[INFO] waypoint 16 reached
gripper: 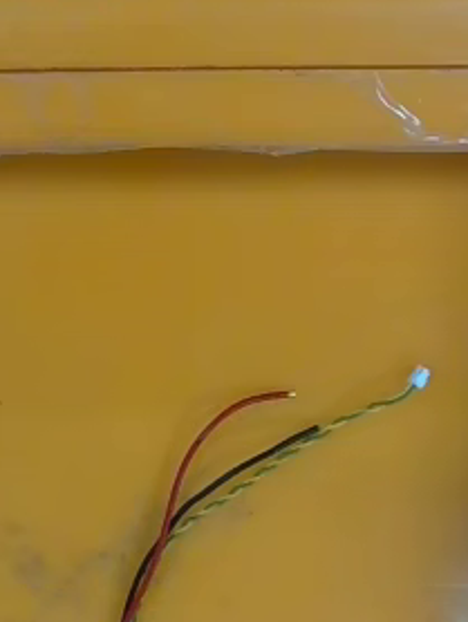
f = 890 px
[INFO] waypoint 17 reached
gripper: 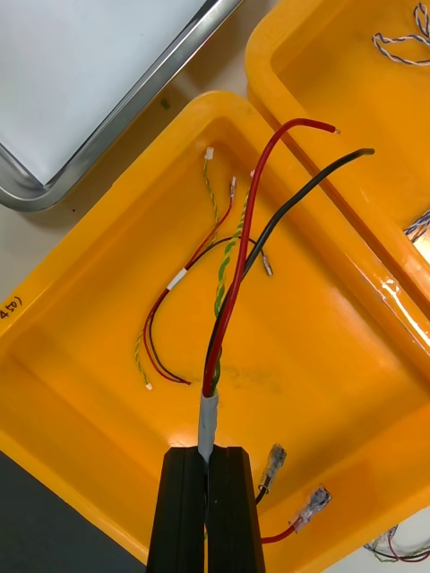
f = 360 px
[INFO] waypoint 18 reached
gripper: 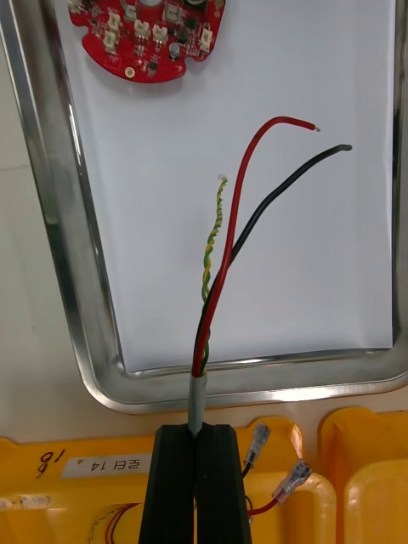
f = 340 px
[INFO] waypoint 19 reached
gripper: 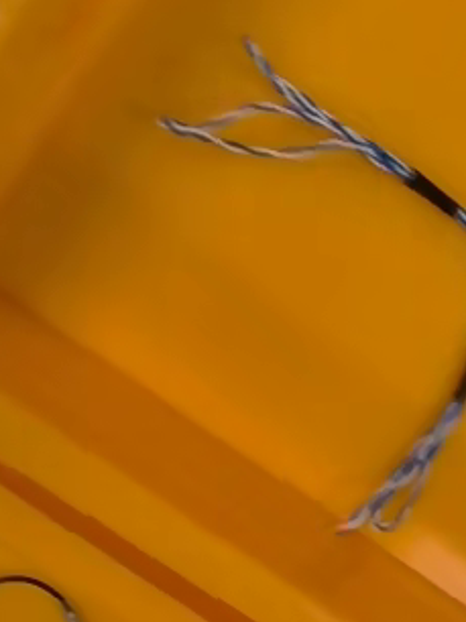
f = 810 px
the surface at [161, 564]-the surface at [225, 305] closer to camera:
The surface at [161, 564].
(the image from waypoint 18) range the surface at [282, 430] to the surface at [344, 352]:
83mm.
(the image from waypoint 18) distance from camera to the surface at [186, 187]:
236mm.
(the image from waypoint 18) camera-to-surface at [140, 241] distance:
247mm.
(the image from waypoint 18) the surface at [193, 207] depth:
240mm.
